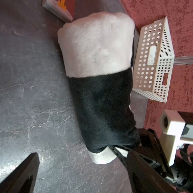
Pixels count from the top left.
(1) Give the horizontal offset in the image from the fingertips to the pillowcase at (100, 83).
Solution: 2.6 centimeters to the right.
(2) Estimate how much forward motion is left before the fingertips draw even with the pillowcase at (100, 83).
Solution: 9.2 centimeters.
